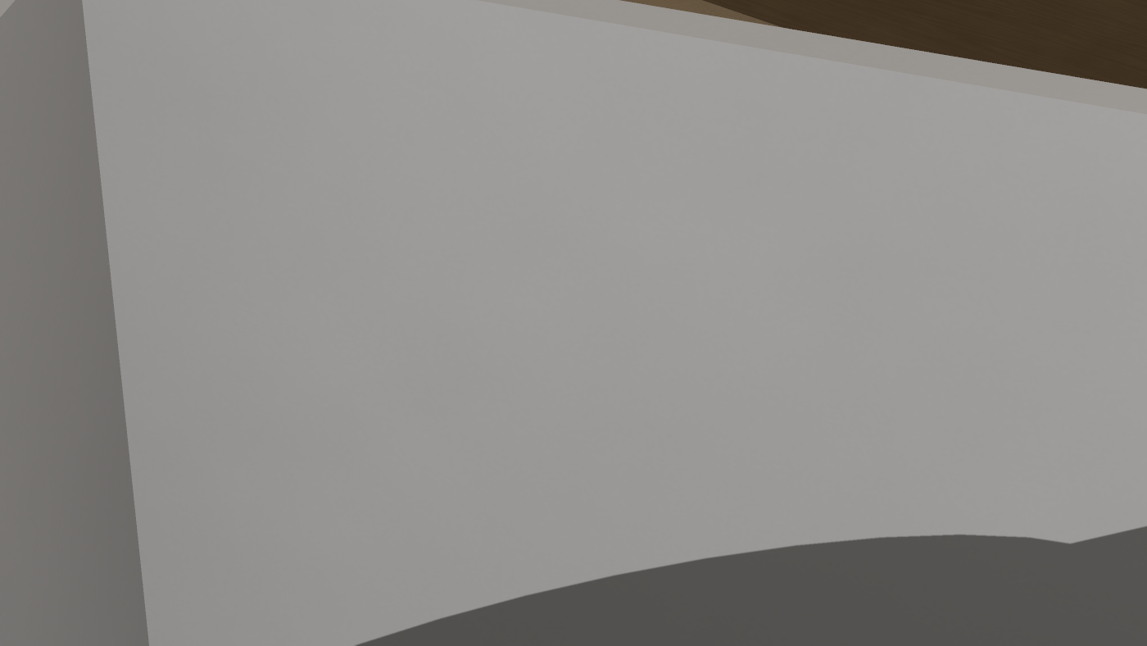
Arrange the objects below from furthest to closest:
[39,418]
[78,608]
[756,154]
[78,608]
[39,418]
[756,154]

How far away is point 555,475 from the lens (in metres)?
0.405

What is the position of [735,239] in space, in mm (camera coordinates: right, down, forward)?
(21, -11, 371)

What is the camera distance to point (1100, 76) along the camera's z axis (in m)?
2.485

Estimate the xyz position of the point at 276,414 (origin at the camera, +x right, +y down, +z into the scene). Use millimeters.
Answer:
(-44, 13, 414)

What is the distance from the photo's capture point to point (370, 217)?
38.6 cm

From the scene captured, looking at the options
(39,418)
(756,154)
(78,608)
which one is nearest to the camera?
(756,154)

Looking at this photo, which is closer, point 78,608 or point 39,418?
point 39,418

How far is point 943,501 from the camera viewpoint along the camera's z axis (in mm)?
387

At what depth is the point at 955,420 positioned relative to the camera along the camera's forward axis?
1.240ft

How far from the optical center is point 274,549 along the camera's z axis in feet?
1.413

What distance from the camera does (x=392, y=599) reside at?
1.410ft

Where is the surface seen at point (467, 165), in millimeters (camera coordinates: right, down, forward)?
(-14, -21, 376)

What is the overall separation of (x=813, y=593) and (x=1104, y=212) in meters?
0.081

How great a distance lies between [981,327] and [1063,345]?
11mm

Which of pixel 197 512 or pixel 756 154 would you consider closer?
pixel 756 154

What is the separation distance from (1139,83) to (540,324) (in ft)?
7.086

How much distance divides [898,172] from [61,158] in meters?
0.114

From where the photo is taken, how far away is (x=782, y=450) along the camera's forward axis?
1.279ft

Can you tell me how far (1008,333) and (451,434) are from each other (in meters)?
0.085

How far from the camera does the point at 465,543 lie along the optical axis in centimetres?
41.8

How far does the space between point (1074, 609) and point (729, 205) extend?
78 mm
